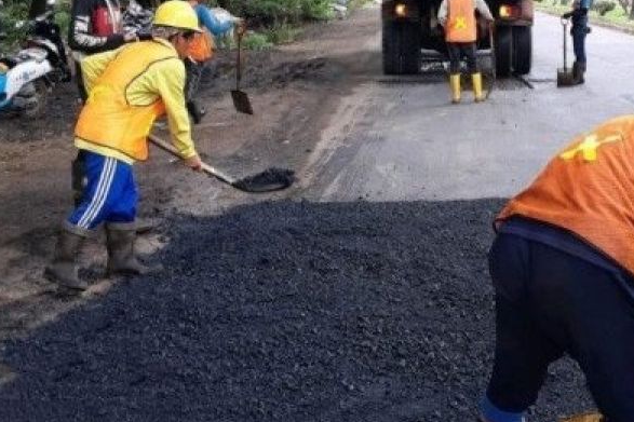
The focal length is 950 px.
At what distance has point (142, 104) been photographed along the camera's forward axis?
15.2 ft

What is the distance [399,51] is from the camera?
1324 cm

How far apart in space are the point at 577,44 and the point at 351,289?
8530 mm

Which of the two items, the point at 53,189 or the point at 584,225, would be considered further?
the point at 53,189

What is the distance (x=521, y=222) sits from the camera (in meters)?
2.30

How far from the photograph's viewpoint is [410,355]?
3769 mm

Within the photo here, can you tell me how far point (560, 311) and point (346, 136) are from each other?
21.8 ft

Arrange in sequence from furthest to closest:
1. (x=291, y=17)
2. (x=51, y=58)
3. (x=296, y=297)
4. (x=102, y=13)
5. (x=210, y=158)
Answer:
(x=291, y=17) → (x=51, y=58) → (x=210, y=158) → (x=102, y=13) → (x=296, y=297)

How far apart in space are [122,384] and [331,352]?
79 cm

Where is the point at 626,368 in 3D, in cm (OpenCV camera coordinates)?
(73, 37, 220)

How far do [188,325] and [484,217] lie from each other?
7.04 feet

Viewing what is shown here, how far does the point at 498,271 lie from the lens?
234 cm

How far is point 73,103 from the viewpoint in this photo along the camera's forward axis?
34.9ft

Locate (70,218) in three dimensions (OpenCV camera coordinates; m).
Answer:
(-1.17, 0.03, 4.73)

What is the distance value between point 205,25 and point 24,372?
6.00m

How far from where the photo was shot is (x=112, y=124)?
15.2 ft

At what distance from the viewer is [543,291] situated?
87.6 inches

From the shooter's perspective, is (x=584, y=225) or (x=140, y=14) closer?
(x=584, y=225)

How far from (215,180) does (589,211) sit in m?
5.13

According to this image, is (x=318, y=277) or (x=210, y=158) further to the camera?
(x=210, y=158)

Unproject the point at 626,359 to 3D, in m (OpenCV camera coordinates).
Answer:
(0.73, 0.35, 2.19)

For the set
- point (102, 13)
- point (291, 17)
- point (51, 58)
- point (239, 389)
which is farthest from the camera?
point (291, 17)

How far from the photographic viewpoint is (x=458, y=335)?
12.8 ft
